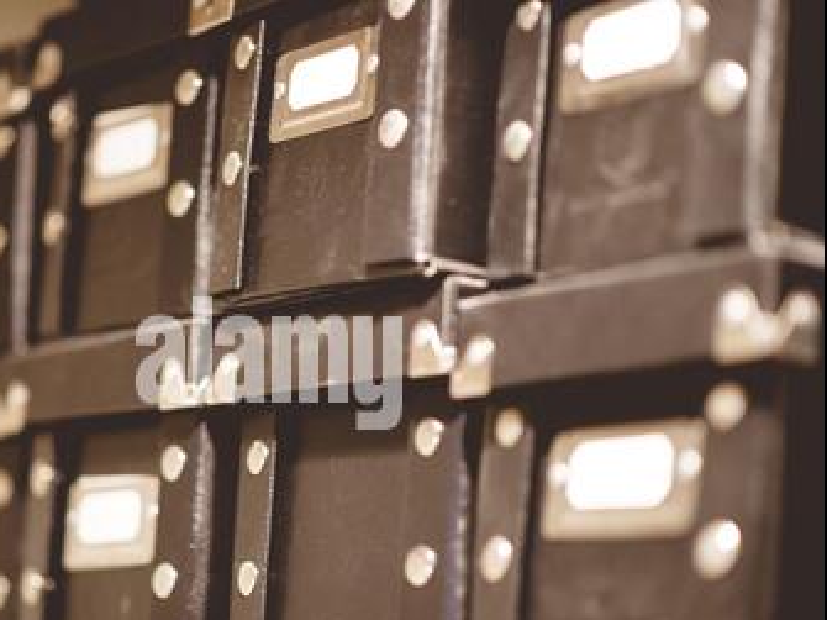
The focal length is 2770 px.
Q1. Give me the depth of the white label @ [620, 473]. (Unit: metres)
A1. From where the picture was taken, the white label @ [620, 473] is about 0.977 metres away.

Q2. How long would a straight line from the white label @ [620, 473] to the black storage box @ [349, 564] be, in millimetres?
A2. The vector from the white label @ [620, 473] to the black storage box @ [349, 564] has a length of 142 millimetres.

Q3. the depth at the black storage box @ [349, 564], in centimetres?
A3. The depth of the black storage box @ [349, 564] is 107.8 centimetres.

